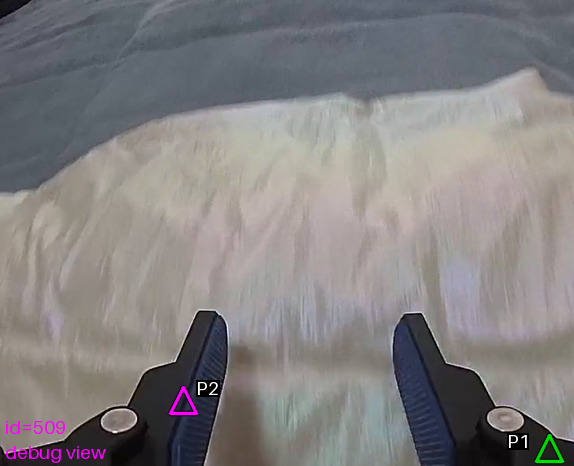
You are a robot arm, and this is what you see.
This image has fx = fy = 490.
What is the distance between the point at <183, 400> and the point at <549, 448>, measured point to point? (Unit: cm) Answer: approximately 6.1 centimetres
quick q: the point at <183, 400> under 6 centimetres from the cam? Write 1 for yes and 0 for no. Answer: 0
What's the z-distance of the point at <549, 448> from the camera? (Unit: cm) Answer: approximately 6.2 centimetres
